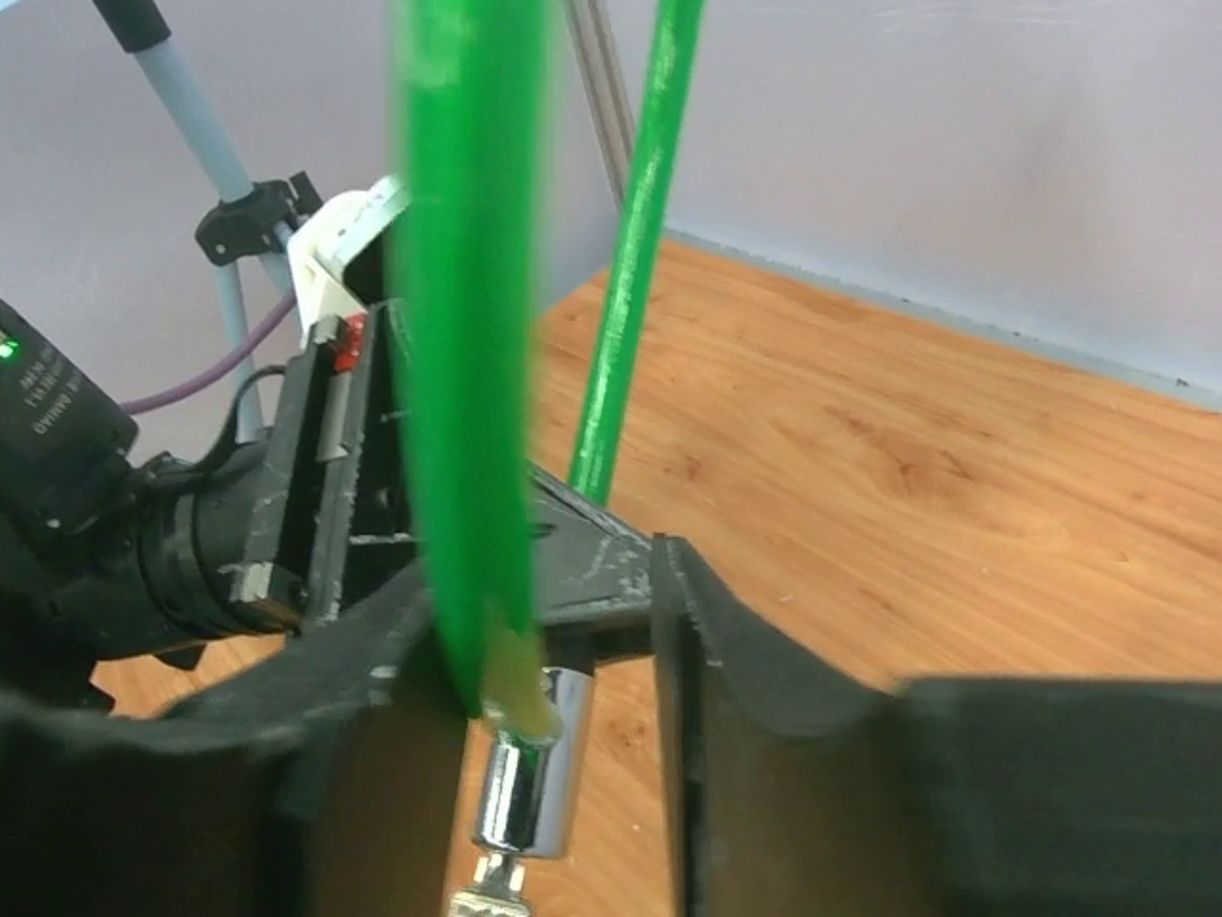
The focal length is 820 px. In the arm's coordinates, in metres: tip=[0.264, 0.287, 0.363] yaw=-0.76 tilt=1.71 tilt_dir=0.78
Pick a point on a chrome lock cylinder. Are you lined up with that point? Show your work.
Chrome lock cylinder: at (533, 774)
Going straight down, the gripper lands: below the image
Gap right in the image ≈ -0.022 m
Gap up in the image ≈ -0.015 m (as if seen from straight overhead; perspective puts the point's pixel above the landing spot)
Image right, in the arm's axes = (cos(yaw), sin(yaw)) = (cos(-0.76), sin(-0.76)) = (0.725, -0.689)
Image up, in the arm's axes = (-sin(yaw), cos(yaw)) = (0.689, 0.725)
Move = gap right · image right + gap up · image up = -0.022 · (0.725, -0.689) + (-0.015) · (0.689, 0.725) = (-0.026, 0.004) m
Goal = tip + move = (0.264, 0.287) + (-0.026, 0.004) = (0.238, 0.291) m
Distance to move = √((-0.026)² + 0.004²) = 0.026 m
Lined up (within 0.02 m)? 0.026 ≥ 0.02, so no
